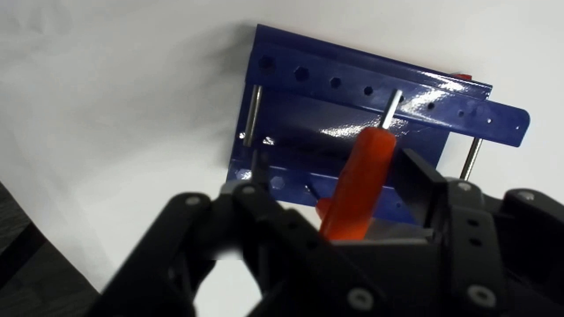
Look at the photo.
1. Estimate, in the real 3D scene, the distance from the surface at 202,107 to the surface at 483,133. No need to be exact. Spell it out.
nineteen centimetres
2. Relative to the camera, is the surface at 141,49 farther off than the surface at 484,241? Return a boolean.
true
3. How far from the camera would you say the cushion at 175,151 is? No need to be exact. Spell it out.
no cushion in view
4. Find the blue rack and give the pixel.
326,119
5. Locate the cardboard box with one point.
not in this picture
